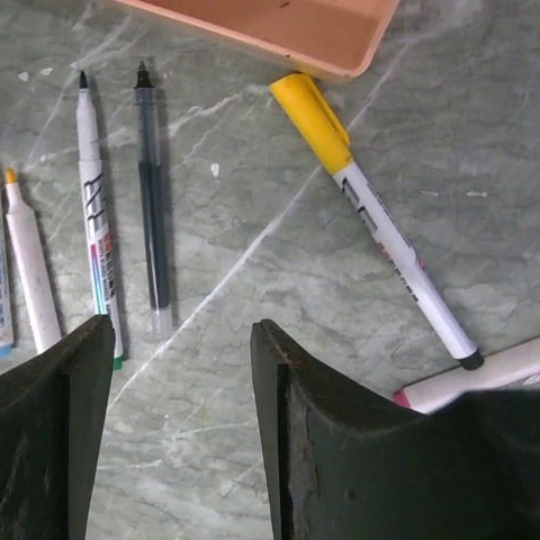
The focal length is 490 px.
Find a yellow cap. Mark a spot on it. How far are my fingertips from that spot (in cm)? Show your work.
Where the fingertips would meet: at (182, 329), depth ≈ 14.9 cm
Yellow cap: at (296, 92), depth ≈ 18.2 cm
Forward = object depth - fingertip depth = 18.2 - 14.9 = 3.3 cm
Right of the fingertips ≈ 4.1 cm
Down from the fingertips ≈ -8.4 cm
Distance = √(forward² + right² + down²) = √(3.3² + 4.1² + (-8.4)²) = 9.9 cm
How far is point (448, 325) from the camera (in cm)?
19.6
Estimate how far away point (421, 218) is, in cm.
19.5
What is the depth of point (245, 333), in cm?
22.5
